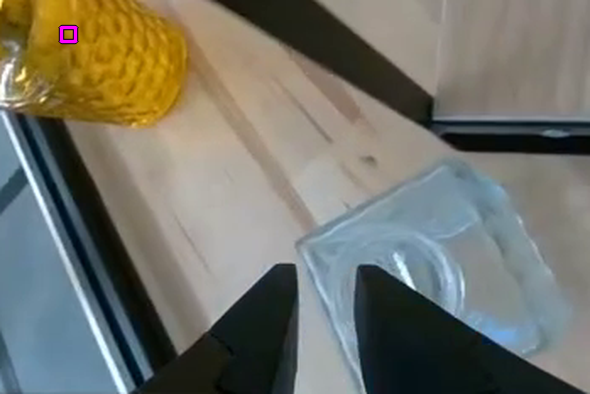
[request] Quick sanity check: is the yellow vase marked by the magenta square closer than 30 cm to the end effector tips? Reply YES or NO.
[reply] YES.
